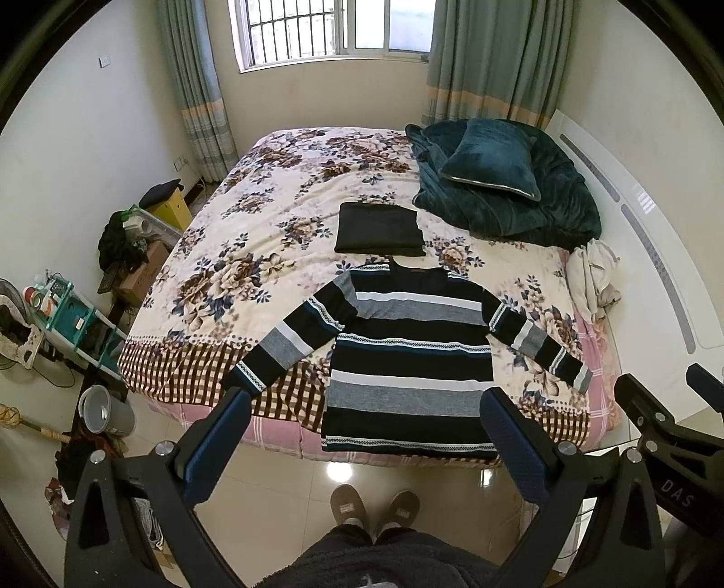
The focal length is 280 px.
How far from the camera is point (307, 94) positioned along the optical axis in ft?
4.867

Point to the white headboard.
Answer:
[642, 252]

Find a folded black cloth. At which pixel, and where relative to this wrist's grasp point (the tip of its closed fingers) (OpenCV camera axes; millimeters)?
(379, 230), offset (57, -305, 821)

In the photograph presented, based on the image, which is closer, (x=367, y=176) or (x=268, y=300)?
(x=268, y=300)

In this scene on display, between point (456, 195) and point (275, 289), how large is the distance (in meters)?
0.764

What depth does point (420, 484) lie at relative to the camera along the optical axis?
3.098 feet

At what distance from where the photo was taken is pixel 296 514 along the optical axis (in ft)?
2.872

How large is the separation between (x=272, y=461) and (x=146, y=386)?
1.986 ft

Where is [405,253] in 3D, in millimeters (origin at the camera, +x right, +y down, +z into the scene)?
(143, -183, 927)

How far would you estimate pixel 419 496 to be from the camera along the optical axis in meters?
0.914

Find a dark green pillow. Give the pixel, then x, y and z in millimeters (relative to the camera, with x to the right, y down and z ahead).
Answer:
[492, 158], at (500, -580, 886)

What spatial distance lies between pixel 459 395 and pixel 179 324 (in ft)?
2.885

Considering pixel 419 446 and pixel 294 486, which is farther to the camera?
pixel 294 486

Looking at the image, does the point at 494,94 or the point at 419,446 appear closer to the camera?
the point at 419,446

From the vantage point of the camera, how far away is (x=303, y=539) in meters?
0.815

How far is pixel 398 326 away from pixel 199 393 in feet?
1.975

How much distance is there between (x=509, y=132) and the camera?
39.90 inches

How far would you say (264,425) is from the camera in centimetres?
62.3

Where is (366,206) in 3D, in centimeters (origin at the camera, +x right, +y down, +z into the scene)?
(1.2, -39.1, 102.7)

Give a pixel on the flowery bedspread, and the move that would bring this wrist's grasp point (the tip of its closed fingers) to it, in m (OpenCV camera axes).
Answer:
(254, 234), offset (-0.415, -0.310, 0.845)

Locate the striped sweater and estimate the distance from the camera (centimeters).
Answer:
(409, 348), 74.2 centimeters

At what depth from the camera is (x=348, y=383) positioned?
68.1 cm

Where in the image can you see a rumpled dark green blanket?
(521, 203)
